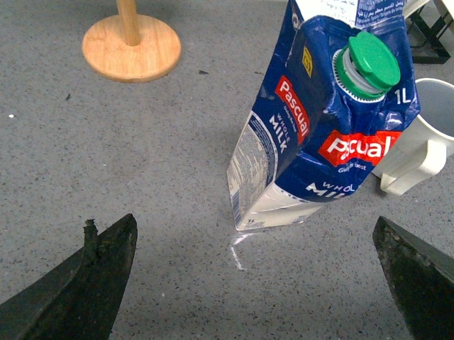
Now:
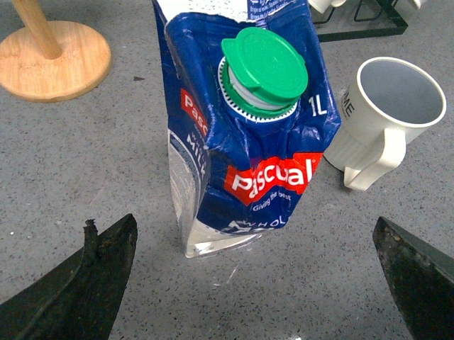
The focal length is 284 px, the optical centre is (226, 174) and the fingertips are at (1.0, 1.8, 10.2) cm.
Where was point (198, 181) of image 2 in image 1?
[273, 156]
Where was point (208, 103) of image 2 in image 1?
[332, 80]
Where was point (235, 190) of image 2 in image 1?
[330, 152]
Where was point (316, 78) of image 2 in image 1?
[404, 76]
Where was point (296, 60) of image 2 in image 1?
[392, 60]
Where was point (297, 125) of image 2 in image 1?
[383, 110]
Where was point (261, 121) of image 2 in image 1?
[360, 101]
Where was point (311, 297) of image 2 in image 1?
[343, 281]
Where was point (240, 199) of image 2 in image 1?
[330, 161]
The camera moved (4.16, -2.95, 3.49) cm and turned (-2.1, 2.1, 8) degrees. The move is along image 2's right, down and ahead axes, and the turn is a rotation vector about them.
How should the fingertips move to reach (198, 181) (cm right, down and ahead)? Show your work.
Match in image 1: (273, 156)
Lens distortion: small
With the camera's turn undone = (273, 156) rotated by (2.1, -2.1, -8) degrees = (259, 140)
Disparity in x = 259 - 198 = 61 px
Pixels from centre = 259 - 226 = 33 px
Depth = (focal length × move right - pixels from centre × move ahead) / disparity = (284 × 4.16 - 33 × 3.49) / 61 = (1181.44 - 115.17) / 61 = 1066.27 / 61 = 17.5 cm
Right of the camera = (x - centre x) × depth / focal length = (198 - 226) × 17.5 / 284 = -1.7 cm
Down from the camera = (y - centre y) × depth / focal length = (181 - 174) × 17.5 / 284 = 0.4 cm
Offset = (right, down, depth) - fingertips = (-1.7, 0.4, 17.5) - (1.0, 1.8, 10.2) = (-2.7, -1.4, 7.3) cm
Would the fingertips close on that exact spot? no
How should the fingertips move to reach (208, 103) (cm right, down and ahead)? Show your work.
Match in image 1: (332, 80)
Lens distortion: small
With the camera's turn undone = (332, 80) rotated by (2.1, -2.1, -8) degrees = (307, 56)
Disparity in x = 307 - 208 = 99 px
Pixels from centre = 307 - 226 = 81 px
Depth = (focal length × move right - pixels from centre × move ahead) / disparity = (284 × 4.16 - 81 × 3.49) / 99 = (1181.44 - 282.69) / 99 = 898.75 / 99 = 9.1 cm
Right of the camera = (x - centre x) × depth / focal length = (208 - 226) × 9.1 / 284 = -0.6 cm
Down from the camera = (y - centre y) × depth / focal length = (103 - 174) × 9.1 / 284 = -2.3 cm
Offset = (right, down, depth) - fingertips = (-0.6, -2.3, 9.1) - (1.0, 1.8, 10.2) = (-1.6, -4.1, -1.1) cm
Would the fingertips close on that exact spot? no
